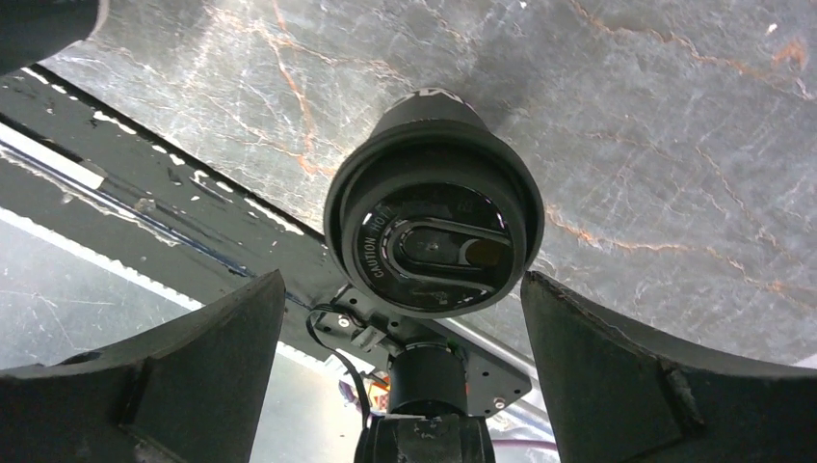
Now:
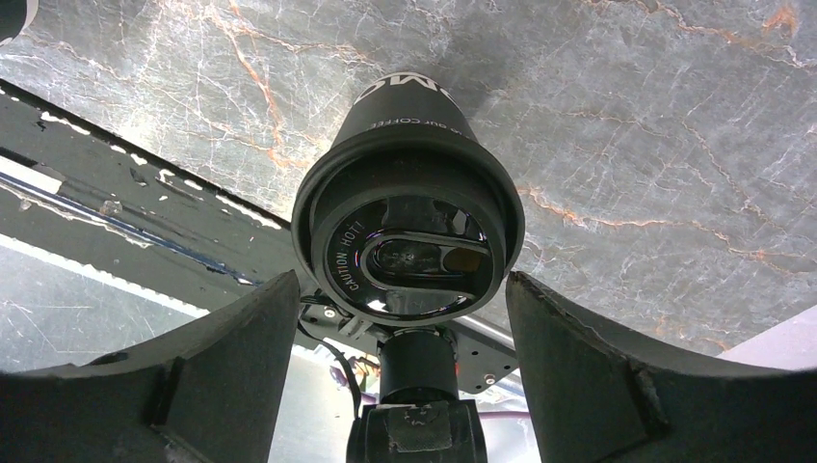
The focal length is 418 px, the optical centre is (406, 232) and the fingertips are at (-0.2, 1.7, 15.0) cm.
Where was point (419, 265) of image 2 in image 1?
[442, 255]
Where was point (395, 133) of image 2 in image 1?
[427, 126]
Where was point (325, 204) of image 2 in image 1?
[357, 189]
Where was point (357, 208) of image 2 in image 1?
[389, 193]
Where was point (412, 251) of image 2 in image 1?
[437, 240]
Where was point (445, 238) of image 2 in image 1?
[469, 227]
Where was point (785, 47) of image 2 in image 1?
[795, 79]
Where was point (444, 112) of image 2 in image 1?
[470, 118]
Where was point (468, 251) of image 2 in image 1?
[491, 242]
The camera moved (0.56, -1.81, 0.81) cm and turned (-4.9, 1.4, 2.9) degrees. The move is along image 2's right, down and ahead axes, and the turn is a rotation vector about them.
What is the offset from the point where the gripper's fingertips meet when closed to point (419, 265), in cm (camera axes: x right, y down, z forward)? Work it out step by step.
Same point in image 1: (442, 255)
Lens distortion: small
With the camera's turn undone = (442, 255) rotated by (4.9, -1.4, -2.9) degrees = (432, 218)
Shift in y = 218 - 265 = -47 px
Pixels from centre = 218 - 232 = -14 px
Depth = (focal length * move down - pixels from centre * move ahead) / shift = (418 * (-1.81) - (-14) * 0.81) / (-47) = (-756.58 - (-11.34)) / (-47) = -745.24 / (-47) = 15.9 cm
Right of the camera = (x - centre x) * depth / focal length = (419 - 406) * 15.9 / 418 = 0.5 cm
Down from the camera = (y - centre y) * depth / focal length = (265 - 232) * 15.9 / 418 = 1.3 cm
Offset = (right, down, depth) - fingertips = (0.5, 1.3, 15.9) - (-0.2, 1.7, 15.0) = (0.7, -0.4, 0.9) cm
If I closed now, would that point be between the fingertips? maybe
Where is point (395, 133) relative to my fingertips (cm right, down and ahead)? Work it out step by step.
Same point in image 1: (427, 126)
Lens distortion: small
With the camera's turn undone = (427, 126) rotated by (4.9, -1.4, -2.9) degrees = (411, 86)
Shift in y = 86 - 133 = -47 px
Pixels from centre = 86 - 232 = -146 px
Depth = (focal length * move down - pixels from centre * move ahead) / shift = (418 * (-1.81) - (-146) * 0.81) / (-47) = (-756.58 - (-118.26)) / (-47) = -638.32 / (-47) = 13.6 cm
Right of the camera = (x - centre x) * depth / focal length = (395 - 406) * 13.6 / 418 = -0.4 cm
Down from the camera = (y - centre y) * depth / focal length = (133 - 232) * 13.6 / 418 = -3.2 cm
Offset = (right, down, depth) - fingertips = (-0.4, -3.2, 13.6) - (-0.2, 1.7, 15.0) = (-0.2, -4.9, -1.4) cm
If I closed now, would that point be between the fingertips? no
